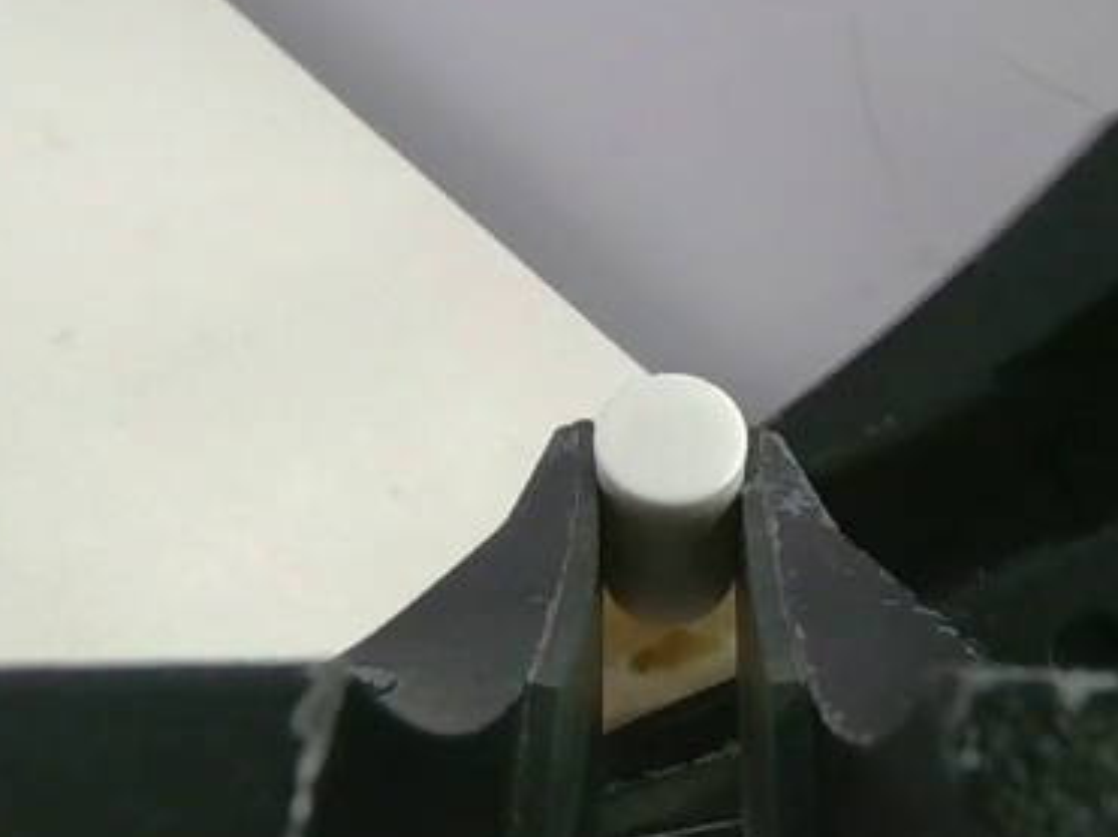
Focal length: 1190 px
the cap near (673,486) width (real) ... 1.4cm
